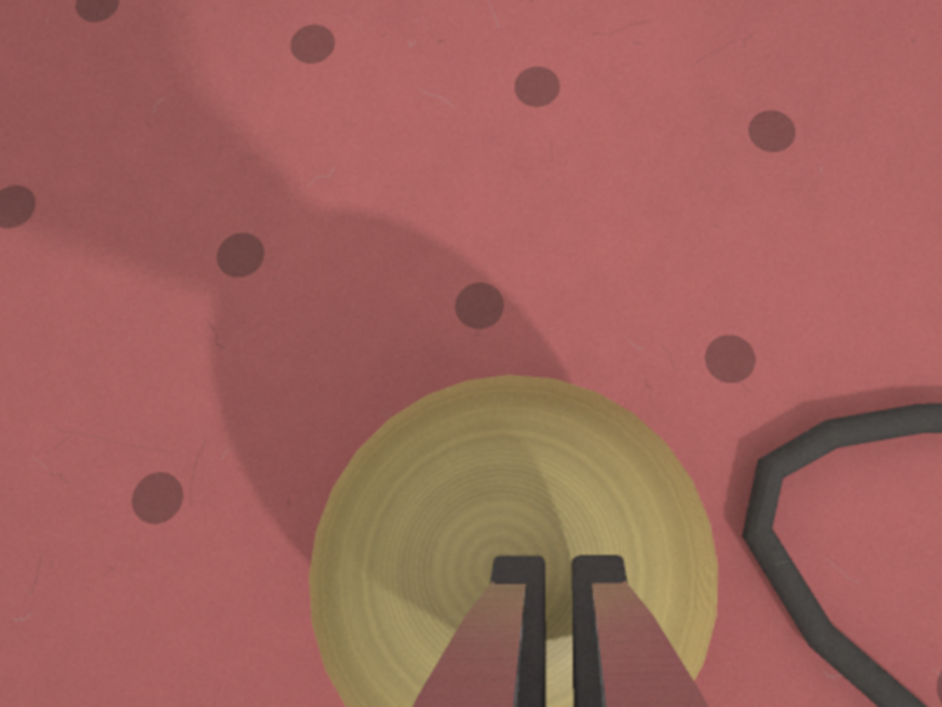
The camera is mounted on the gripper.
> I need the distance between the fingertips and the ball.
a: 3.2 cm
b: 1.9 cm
b
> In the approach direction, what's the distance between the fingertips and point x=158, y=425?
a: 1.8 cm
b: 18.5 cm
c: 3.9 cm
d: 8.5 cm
d
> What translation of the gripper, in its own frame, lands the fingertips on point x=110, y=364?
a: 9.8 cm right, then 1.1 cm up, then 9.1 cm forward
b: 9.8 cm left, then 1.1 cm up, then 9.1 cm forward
b
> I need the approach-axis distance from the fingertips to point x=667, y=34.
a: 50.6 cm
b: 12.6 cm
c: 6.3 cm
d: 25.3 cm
b
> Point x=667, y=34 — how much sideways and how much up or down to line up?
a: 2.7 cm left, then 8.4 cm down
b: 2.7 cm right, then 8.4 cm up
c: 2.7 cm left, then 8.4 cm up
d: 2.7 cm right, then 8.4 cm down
b
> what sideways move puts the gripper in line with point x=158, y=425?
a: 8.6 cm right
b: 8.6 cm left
b
